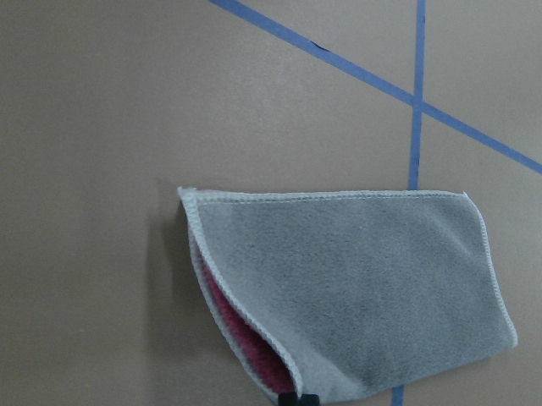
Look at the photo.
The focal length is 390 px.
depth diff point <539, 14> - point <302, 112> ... 190 mm
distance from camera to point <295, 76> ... 258 mm
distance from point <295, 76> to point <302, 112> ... 25 mm
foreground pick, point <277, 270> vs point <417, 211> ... point <277, 270>
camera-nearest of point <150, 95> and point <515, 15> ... point <150, 95>
